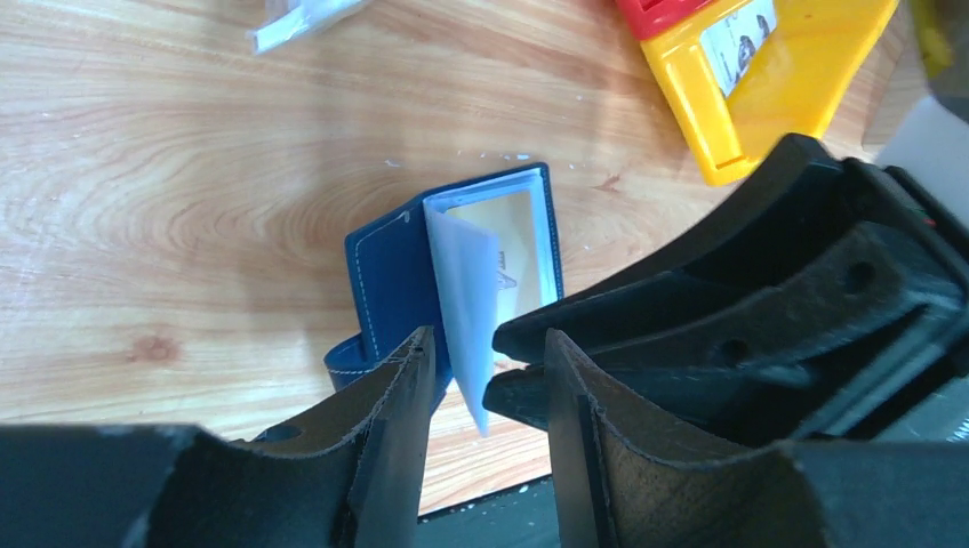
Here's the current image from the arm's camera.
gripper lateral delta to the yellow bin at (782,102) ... right: 20.2 cm
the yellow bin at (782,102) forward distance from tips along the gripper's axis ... 23.2 cm
